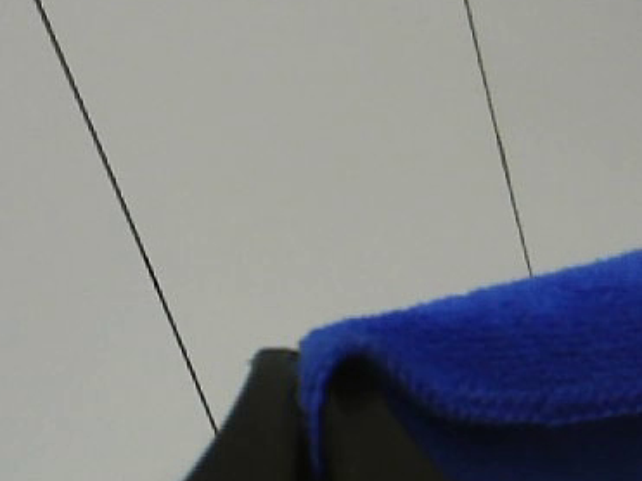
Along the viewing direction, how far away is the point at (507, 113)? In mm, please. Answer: 952 mm
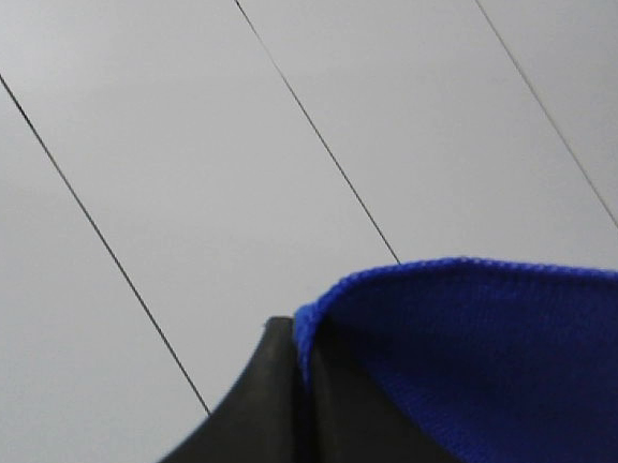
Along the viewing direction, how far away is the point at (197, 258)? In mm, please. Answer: 881 mm
